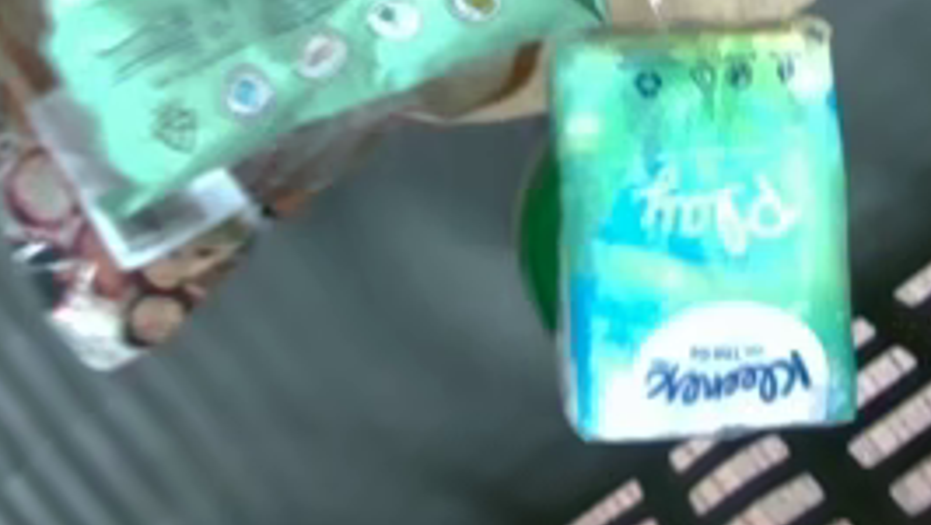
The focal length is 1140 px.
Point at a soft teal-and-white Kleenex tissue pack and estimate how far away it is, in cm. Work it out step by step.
Location: (698, 124)
Opposite edges: (693, 34), (710, 432)
Size in pixels = sqrt((710 - 693)^2 + (432 - 34)^2) = 398 px
Physical size ≈ 7.2 cm
Distance = focal length * physical size / size in pixels = 1140 * 7.2 / 398 = 20.6 cm
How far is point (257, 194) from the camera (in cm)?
28.6
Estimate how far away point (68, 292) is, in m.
0.299
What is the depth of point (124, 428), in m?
0.326
